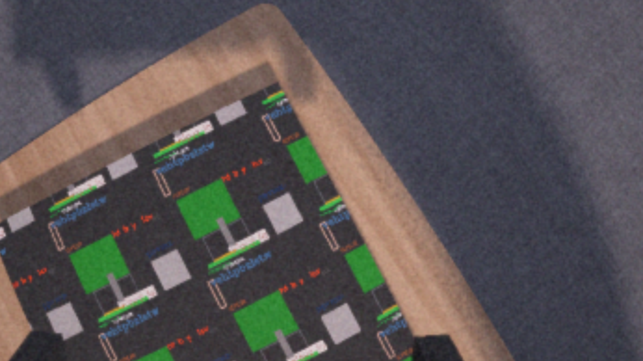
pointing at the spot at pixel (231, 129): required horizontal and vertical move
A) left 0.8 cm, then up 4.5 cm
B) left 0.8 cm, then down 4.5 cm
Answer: A)
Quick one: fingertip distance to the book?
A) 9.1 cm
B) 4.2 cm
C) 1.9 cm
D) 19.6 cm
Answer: A)
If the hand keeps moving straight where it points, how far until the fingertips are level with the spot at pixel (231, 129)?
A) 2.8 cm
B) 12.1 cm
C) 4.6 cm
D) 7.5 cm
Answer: B)
